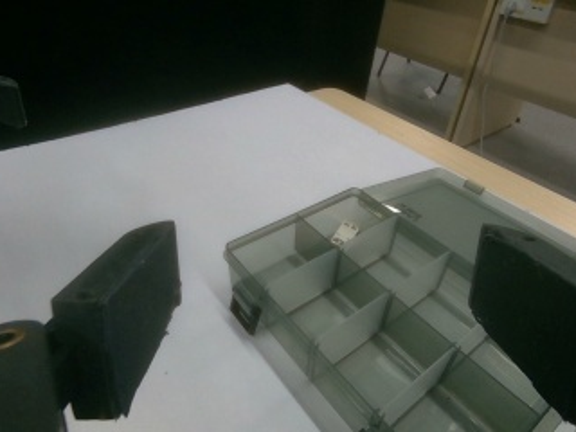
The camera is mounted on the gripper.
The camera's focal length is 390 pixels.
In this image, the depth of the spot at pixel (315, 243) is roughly 29.3 cm.
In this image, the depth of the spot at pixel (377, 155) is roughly 45.8 cm.
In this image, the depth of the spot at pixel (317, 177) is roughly 41.9 cm.
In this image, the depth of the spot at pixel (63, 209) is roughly 36.0 cm.
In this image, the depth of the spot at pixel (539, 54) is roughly 138.7 cm.
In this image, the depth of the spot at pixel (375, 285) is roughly 25.3 cm.
